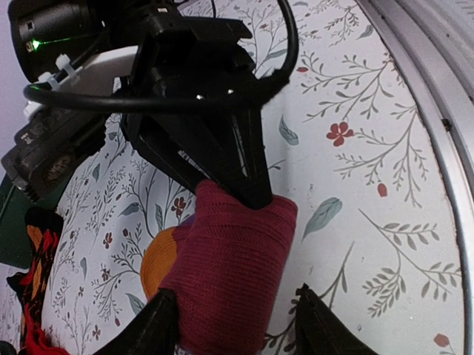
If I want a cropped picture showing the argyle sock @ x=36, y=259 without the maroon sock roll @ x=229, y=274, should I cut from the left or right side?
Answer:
right
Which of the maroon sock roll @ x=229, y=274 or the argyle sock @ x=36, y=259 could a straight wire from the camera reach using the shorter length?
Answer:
the maroon sock roll
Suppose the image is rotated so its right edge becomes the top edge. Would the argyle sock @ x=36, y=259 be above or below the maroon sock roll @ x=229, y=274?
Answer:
below
